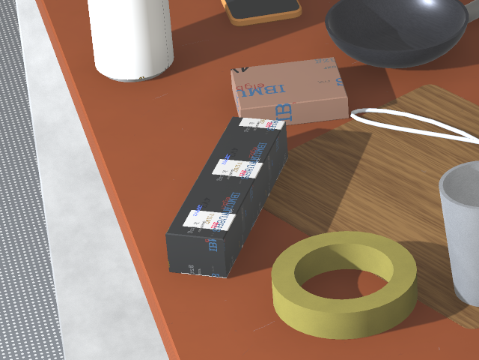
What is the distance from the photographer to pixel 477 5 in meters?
1.990

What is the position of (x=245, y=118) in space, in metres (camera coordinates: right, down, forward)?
(0.005, -0.052, 1.792)

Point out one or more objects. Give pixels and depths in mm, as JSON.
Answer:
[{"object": "box", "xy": [227, 197], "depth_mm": 1686}]

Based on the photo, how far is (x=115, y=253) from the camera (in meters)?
2.446

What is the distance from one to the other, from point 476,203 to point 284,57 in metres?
0.399

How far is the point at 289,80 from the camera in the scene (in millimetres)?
1874

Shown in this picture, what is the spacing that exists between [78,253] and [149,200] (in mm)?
686

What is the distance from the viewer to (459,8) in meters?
1.949

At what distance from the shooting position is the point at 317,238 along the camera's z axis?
164.9cm

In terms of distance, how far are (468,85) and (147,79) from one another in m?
0.294

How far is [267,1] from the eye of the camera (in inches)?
80.38

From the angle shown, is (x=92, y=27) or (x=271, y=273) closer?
(x=271, y=273)

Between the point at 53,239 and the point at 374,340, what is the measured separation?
0.903 m

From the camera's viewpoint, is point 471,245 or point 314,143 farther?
point 314,143

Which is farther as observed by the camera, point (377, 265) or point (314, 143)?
point (314, 143)

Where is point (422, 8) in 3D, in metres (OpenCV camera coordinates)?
(0.172, -0.161, 1.983)

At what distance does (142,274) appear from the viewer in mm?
1684

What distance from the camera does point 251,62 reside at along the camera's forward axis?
6.413 ft
